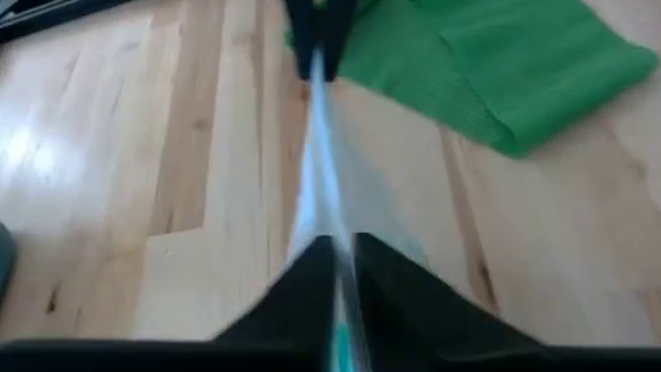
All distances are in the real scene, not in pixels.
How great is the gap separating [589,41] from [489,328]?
12.36 inches

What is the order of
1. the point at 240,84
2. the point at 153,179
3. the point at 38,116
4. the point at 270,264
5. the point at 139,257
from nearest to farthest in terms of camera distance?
the point at 270,264
the point at 139,257
the point at 153,179
the point at 240,84
the point at 38,116

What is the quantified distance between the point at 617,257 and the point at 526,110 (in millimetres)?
97

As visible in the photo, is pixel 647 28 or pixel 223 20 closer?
pixel 647 28

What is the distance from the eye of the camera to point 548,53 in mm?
314

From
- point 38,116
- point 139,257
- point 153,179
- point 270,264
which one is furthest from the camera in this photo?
point 38,116

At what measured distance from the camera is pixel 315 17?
0.127m

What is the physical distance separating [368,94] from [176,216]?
6.62 inches

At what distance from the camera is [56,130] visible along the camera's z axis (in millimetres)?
414

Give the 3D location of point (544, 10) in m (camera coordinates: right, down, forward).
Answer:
(0.156, -0.129, 0.338)

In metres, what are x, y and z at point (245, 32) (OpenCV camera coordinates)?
(-0.081, -0.145, 0.419)

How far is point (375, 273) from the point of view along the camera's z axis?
0.273 feet

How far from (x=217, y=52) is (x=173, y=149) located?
113mm

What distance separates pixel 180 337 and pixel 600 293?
23.1cm

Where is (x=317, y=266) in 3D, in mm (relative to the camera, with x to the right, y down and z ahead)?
(-3, 15, 85)

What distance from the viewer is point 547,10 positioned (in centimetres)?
33.7

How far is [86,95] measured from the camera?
432 millimetres

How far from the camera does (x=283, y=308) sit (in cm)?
6.7

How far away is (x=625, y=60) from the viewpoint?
29.1 centimetres

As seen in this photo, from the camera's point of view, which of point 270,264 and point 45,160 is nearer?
point 270,264

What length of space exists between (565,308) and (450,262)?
0.059 meters

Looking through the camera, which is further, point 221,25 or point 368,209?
point 221,25

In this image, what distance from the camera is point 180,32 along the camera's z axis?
447 millimetres
